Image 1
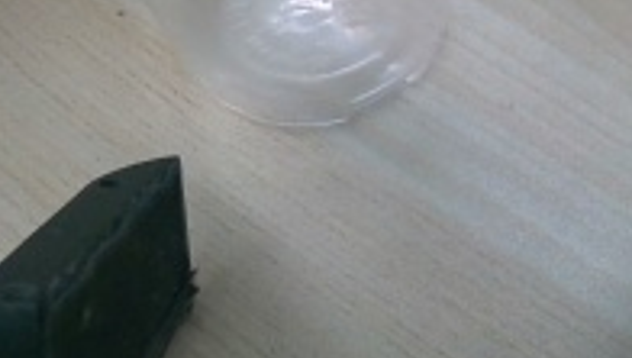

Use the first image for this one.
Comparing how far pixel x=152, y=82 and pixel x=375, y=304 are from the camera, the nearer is pixel x=375, y=304.
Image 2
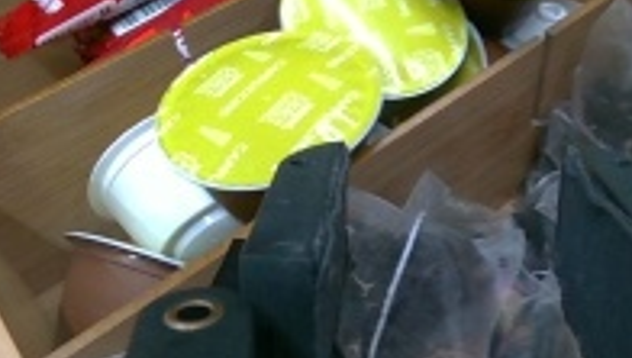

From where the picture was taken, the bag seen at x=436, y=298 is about 0.141 m away.
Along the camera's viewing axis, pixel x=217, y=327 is 0.066 m out.
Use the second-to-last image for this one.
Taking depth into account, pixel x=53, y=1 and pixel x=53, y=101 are 0.023 m apart.
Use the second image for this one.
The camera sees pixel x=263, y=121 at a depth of 0.157 m.
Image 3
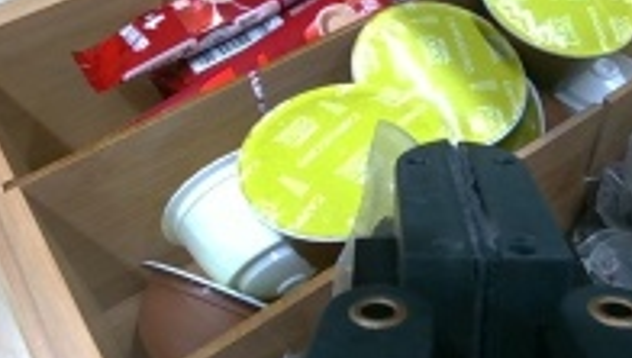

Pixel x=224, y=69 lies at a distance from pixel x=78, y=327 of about 0.091 m.
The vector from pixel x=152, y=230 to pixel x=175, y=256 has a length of 0.016 m.
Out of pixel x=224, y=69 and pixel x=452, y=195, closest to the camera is pixel x=452, y=195.
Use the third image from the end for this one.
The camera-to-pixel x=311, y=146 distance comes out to 0.116 m.
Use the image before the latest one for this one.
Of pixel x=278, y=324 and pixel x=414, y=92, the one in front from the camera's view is pixel x=278, y=324.
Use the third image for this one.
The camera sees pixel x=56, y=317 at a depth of 0.159 m.
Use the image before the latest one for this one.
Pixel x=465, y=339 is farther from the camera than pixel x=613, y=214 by 0.063 m.
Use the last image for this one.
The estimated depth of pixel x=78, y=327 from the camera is 0.157 m.
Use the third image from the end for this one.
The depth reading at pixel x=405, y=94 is 0.119 m.
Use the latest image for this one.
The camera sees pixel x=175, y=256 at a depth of 0.231 m.
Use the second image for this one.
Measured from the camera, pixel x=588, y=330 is 0.086 m away.
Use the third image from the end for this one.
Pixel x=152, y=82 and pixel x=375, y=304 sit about 0.056 m from each other.
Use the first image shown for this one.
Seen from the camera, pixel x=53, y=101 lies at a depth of 0.125 m.
